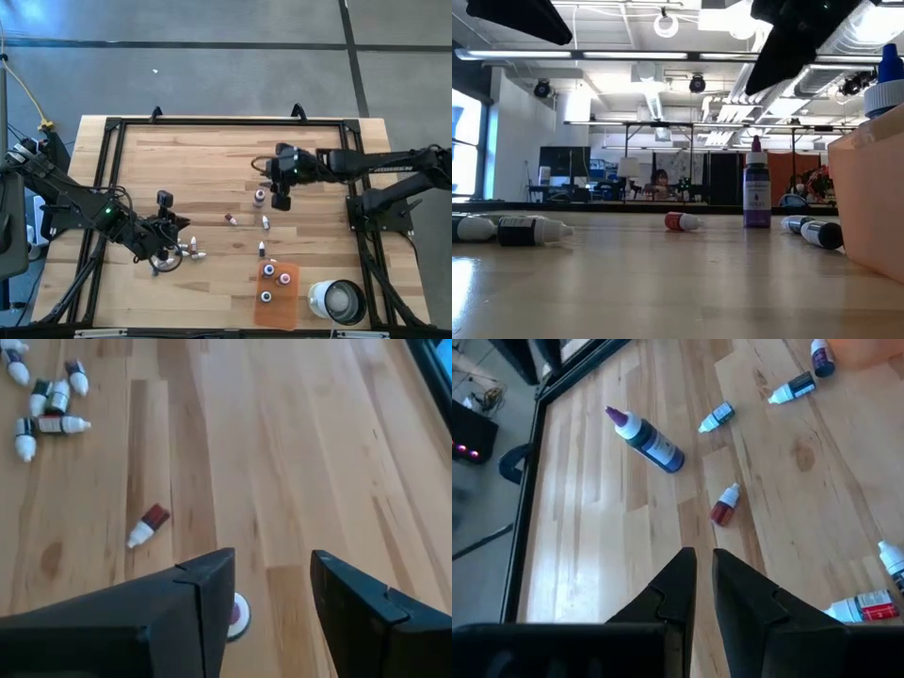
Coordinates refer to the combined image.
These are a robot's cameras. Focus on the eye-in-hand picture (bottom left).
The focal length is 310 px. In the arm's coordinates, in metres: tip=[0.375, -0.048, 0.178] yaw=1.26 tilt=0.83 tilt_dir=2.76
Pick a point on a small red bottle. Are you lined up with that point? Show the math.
Small red bottle: pixel (147, 527)
Spot straight below the gripper: (242, 621)
Gap right in the picture ≈ -0.091 m
Gap up in the picture ≈ 0.078 m
Picture right, in the arm's axes = (cos(yaw), sin(yaw)) = (cos(1.26), sin(1.26)) = (0.306, 0.952)
Picture up, in the arm's axes = (-sin(yaw), cos(yaw)) = (-0.952, 0.306)
Move = gap right × picture right + gap up × picture up = -0.091 × (0.306, 0.952) + 0.078 × (-0.952, 0.306) = (-0.102, -0.063) m
New position = tip + move = (0.375, -0.048) + (-0.102, -0.063) = (0.273, -0.111) m
Distance to move = √((-0.102)² + (-0.063)²) = 0.120 m
Lined up (within 0.02 m)? 0.120 ≥ 0.02, so no
